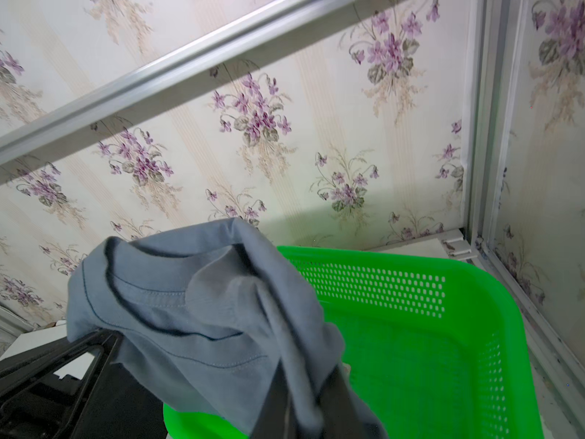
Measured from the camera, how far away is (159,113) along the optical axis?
1.317ft

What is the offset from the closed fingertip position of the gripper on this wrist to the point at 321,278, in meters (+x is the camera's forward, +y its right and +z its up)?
(0.326, 0.046, -0.045)

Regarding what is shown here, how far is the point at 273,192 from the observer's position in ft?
1.535

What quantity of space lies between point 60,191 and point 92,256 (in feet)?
1.474

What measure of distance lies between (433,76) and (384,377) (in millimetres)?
393

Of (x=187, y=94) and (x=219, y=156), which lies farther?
(x=219, y=156)

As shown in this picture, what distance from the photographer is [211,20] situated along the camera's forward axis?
0.327m

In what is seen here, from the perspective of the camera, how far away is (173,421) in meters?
0.280

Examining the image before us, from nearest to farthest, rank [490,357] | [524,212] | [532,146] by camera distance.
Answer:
[490,357]
[532,146]
[524,212]

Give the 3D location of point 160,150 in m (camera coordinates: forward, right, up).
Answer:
(0.435, -0.228, 0.112)

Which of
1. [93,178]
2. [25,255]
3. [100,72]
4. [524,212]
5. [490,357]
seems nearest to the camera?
[490,357]

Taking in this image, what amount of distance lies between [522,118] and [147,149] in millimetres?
565

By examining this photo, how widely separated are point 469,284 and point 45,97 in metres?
0.659

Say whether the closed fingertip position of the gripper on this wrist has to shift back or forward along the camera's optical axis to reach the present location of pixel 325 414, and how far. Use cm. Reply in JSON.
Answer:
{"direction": "back", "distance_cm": 3.1}

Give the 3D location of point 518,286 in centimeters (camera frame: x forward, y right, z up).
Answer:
(38.4, 36.6, -10.2)

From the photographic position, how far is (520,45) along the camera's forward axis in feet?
0.917

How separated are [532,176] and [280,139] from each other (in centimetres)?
36.0

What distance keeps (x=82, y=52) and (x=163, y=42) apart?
0.396 feet

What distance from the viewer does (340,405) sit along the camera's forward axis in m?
0.064

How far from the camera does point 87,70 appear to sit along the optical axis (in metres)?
0.370

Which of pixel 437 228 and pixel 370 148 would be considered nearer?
pixel 370 148

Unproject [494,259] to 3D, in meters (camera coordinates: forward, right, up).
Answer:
(0.424, 0.361, -0.066)

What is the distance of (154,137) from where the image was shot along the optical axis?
1.386ft

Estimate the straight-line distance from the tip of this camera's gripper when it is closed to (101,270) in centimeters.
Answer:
15.9

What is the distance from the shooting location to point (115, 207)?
509 mm

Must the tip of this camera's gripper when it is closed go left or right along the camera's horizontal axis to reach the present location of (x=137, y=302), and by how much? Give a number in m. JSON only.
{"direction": "left", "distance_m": 0.106}

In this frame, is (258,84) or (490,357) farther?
(258,84)
